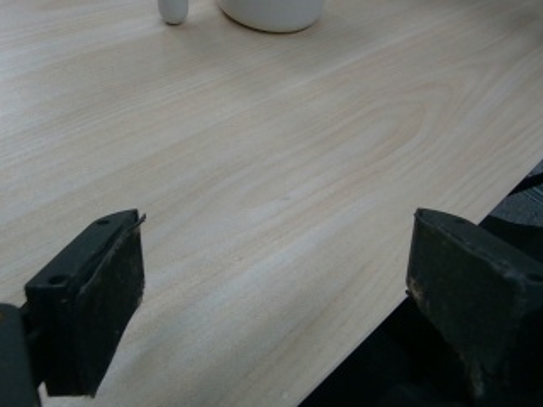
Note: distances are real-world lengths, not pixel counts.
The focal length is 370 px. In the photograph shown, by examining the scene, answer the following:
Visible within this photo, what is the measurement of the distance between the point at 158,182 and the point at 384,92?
0.138 meters

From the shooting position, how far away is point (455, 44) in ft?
0.856

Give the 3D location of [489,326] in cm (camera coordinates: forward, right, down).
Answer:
(7.1, 4.1, 2.3)

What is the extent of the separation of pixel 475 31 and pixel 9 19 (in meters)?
0.308

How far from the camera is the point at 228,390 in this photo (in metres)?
0.108

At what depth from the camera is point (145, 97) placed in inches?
6.91

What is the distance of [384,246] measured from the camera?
14.9cm

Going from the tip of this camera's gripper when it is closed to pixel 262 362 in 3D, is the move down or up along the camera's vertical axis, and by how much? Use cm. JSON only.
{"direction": "down", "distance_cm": 4.2}

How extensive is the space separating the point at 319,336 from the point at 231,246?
0.044m

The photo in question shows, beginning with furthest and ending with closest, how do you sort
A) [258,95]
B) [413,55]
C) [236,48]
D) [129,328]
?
[413,55] → [236,48] → [258,95] → [129,328]

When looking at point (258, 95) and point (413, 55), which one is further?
point (413, 55)

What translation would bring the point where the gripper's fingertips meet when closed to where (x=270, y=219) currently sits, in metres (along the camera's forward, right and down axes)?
(0.033, -0.003, -0.001)

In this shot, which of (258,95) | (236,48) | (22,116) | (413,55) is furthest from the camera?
(413,55)

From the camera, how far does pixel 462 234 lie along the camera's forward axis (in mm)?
82

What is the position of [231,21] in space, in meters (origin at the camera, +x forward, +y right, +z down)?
(0.231, -0.025, -0.116)

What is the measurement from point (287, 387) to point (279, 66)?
0.543 feet

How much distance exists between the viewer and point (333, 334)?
12.4cm

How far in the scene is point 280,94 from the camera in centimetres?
19.5

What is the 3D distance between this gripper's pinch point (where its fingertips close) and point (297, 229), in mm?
33

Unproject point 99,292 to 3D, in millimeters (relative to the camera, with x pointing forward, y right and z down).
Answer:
(70, -34, 17)

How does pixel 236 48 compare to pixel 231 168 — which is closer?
pixel 231 168

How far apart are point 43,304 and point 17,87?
0.150 metres

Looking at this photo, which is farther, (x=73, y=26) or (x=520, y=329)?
(x=73, y=26)

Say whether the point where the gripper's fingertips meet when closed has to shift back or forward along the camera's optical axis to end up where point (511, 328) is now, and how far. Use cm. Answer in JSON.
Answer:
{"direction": "back", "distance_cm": 4.7}

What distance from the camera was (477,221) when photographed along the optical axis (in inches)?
6.54

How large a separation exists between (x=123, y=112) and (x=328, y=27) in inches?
5.94

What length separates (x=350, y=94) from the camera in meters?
0.206
